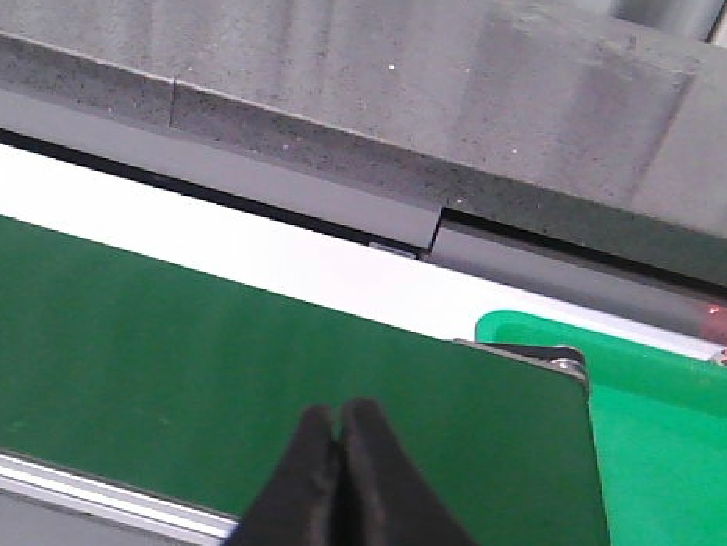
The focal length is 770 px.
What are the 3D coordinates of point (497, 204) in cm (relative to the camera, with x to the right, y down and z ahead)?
(10.1, -5.2, 58.1)

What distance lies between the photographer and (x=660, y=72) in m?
0.896

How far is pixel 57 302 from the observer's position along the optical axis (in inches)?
14.97

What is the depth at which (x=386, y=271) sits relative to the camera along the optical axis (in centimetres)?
59.8

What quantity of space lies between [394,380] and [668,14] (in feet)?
2.991

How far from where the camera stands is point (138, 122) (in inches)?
23.05

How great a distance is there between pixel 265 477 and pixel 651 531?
245mm

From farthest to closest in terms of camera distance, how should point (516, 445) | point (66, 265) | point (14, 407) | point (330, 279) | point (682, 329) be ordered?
1. point (682, 329)
2. point (330, 279)
3. point (66, 265)
4. point (516, 445)
5. point (14, 407)

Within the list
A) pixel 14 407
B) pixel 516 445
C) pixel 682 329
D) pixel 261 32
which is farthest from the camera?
pixel 261 32

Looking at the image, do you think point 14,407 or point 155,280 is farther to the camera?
point 155,280

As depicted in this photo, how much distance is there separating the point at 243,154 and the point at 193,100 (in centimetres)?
5.5

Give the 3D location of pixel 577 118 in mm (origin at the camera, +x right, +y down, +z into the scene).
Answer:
(195, -141, 706)

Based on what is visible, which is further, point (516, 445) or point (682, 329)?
point (682, 329)

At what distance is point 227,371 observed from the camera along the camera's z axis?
0.371m

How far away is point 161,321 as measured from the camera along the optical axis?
0.388 metres

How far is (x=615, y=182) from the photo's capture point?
0.607 metres

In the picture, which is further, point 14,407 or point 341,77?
point 341,77

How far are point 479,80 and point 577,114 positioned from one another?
96 mm

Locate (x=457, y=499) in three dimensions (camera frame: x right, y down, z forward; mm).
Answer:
(41, 99, 342)

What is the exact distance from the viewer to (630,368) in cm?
53.7

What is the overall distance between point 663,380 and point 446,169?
0.210 metres

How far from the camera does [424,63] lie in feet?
2.397
